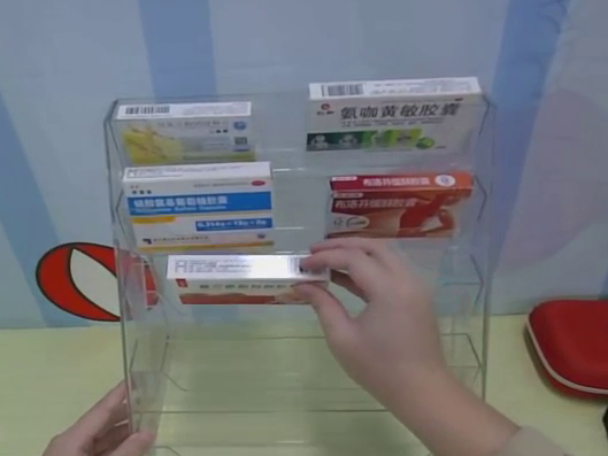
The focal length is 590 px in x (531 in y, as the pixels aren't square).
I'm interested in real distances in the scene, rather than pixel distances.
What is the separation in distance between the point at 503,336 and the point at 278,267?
354 mm

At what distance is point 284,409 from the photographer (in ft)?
2.020

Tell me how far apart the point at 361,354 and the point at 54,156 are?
1.132 ft

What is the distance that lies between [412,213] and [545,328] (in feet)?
0.902

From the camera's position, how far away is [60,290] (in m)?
0.660

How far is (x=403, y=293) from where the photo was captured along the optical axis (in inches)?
16.55

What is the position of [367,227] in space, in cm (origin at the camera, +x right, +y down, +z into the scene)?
(5.3, 0.0, 52.8)

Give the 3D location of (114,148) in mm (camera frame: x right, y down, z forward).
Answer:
(-155, -72, 477)

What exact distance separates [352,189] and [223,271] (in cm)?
12.6

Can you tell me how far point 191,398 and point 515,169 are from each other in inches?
16.51

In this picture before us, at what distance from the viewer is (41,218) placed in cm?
59.3

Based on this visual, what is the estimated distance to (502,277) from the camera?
686 millimetres

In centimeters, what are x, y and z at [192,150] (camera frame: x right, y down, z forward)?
(-9.8, -7.5, 51.6)

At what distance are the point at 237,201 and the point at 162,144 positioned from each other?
0.279 feet

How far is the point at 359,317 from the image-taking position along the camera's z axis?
1.414ft

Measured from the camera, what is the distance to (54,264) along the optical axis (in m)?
0.637

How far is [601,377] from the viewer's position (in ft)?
2.107

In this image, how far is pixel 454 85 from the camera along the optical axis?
48.3 centimetres
